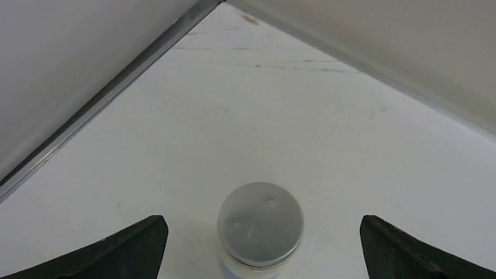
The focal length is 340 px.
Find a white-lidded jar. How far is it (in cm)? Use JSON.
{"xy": [260, 216], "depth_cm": 22.9}
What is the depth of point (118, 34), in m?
0.475
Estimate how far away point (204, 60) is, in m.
0.481
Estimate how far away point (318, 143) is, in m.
0.441
